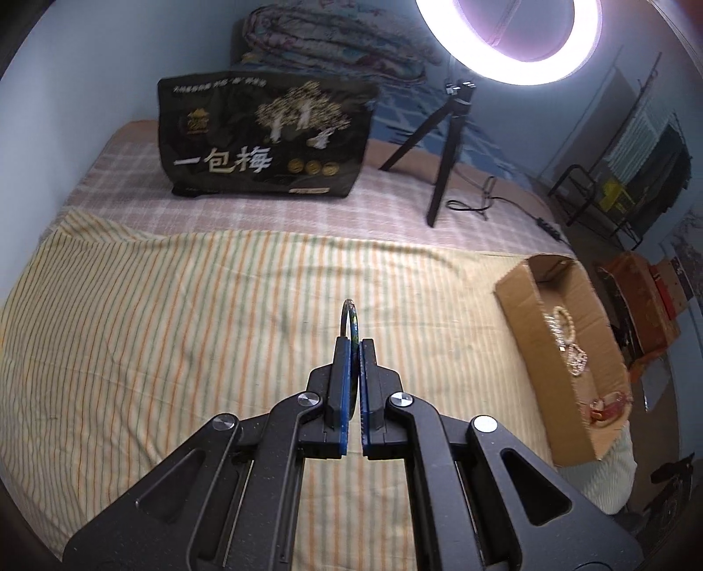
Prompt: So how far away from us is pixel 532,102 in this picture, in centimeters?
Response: That's 123.1 cm.

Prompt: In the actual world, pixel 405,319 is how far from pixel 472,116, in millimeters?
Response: The distance is about 1750 mm.

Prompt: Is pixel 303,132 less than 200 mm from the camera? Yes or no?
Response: No

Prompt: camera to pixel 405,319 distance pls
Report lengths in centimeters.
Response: I'd say 25.5 cm.

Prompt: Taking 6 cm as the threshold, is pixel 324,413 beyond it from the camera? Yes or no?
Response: Yes

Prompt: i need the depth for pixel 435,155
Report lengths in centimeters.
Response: Its depth is about 49.5 cm.

